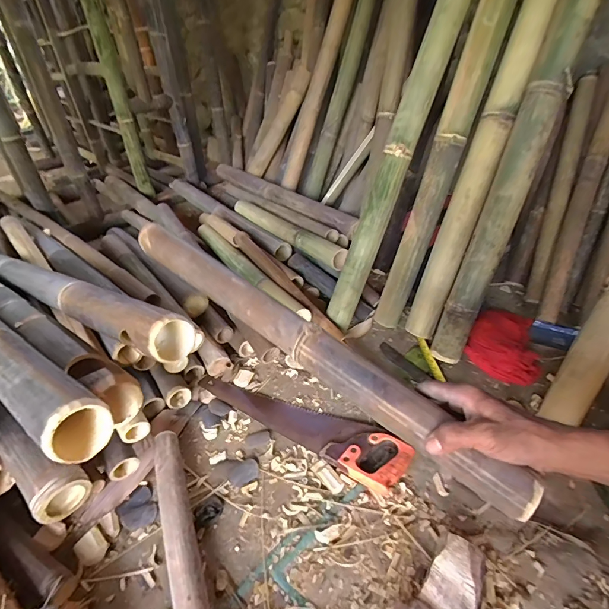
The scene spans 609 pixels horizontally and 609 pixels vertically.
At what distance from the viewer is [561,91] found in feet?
2.379

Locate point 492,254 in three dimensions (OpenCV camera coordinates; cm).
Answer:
(40.2, -10.6, 79.9)

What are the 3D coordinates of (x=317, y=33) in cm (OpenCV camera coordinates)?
(6.1, -129.3, 178.0)

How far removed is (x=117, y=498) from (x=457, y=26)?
1.195m

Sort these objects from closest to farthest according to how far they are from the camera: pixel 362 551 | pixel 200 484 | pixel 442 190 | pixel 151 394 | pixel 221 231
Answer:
pixel 362 551 < pixel 200 484 < pixel 151 394 < pixel 442 190 < pixel 221 231

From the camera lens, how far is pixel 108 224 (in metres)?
1.673

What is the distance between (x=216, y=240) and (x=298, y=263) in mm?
323

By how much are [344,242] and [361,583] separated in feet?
2.857

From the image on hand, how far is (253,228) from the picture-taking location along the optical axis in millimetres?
1296

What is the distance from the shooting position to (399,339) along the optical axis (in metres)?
1.002

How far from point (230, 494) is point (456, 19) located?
1.094 meters

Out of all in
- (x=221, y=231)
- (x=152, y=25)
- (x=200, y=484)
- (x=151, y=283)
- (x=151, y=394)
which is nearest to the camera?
(x=200, y=484)

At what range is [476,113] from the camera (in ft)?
2.701

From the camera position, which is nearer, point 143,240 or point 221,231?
point 143,240

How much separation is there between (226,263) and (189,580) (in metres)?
0.817

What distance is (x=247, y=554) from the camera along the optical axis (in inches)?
24.18

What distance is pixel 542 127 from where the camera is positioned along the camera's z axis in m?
0.745

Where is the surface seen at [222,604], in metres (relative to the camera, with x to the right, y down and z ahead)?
(-0.123, 0.451, 0.561)

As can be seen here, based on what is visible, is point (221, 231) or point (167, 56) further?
point (167, 56)

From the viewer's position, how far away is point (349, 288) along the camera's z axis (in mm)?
924

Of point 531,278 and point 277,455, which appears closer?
point 277,455

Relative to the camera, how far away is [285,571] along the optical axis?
0.587 meters

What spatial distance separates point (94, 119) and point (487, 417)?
2339 millimetres
